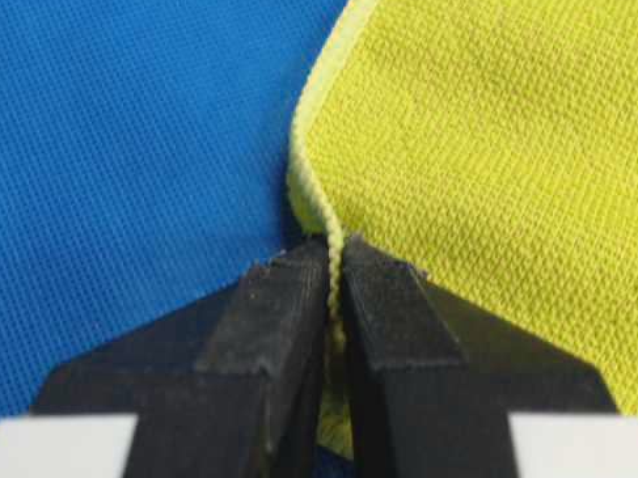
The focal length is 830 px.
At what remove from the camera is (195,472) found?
0.224ft

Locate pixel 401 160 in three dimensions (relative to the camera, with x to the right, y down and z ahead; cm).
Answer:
(1.6, -1.5, 16.2)

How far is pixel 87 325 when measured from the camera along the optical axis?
13.9cm

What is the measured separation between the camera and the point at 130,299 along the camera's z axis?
0.14 metres

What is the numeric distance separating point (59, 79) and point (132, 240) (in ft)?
0.11

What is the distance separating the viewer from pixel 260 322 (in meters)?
0.10

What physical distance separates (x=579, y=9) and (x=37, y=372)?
12.5cm

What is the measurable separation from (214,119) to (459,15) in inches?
2.22

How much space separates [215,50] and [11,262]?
53 mm

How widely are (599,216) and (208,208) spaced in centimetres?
7.3

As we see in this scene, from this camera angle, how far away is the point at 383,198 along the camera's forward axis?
6.29 inches

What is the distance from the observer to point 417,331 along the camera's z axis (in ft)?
0.30

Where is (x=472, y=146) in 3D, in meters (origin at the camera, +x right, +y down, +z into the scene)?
(0.030, -0.018, 0.163)

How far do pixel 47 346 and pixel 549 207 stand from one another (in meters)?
0.09

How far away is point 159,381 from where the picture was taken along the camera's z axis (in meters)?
0.08

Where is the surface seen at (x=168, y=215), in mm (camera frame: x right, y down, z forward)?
(-26, -4, 144)

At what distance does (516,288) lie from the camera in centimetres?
15.5

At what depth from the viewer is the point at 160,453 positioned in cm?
7.0
